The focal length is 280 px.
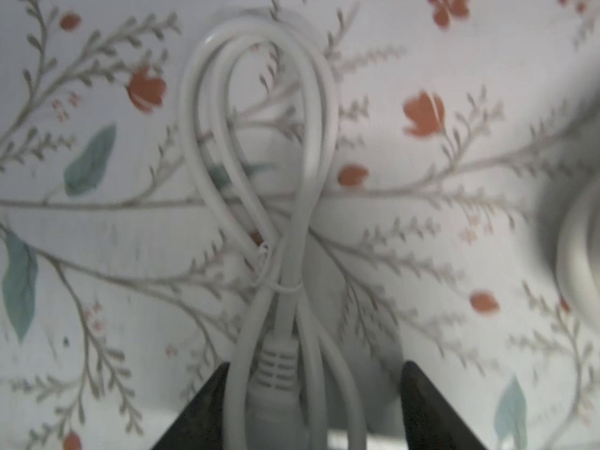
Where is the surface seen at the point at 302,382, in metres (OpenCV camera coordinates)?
(0.001, 0.053, 0.101)

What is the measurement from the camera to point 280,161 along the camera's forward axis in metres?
0.10

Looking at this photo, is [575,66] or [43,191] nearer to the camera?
[575,66]

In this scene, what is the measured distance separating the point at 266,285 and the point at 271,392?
0.03 metres

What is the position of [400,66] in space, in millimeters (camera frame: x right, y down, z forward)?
(37, -54, 98)

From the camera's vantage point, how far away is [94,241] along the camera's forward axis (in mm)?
114

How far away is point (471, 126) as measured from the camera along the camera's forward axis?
95 millimetres

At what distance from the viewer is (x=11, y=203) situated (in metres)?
0.12

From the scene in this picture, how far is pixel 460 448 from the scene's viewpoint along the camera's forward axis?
0.196 ft

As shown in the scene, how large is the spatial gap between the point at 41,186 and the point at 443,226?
0.16 metres

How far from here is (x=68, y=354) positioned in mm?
115

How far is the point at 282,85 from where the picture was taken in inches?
4.10

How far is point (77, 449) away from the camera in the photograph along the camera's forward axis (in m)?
0.11

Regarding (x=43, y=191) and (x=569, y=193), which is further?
(x=43, y=191)

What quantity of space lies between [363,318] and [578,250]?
69 millimetres

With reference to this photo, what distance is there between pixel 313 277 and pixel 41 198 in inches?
4.41

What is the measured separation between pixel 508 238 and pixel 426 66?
0.06m

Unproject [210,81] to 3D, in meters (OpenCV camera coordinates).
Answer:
(-0.034, -0.052, 0.108)

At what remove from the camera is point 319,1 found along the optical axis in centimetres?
10.2

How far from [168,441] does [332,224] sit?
71mm

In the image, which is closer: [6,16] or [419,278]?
[419,278]
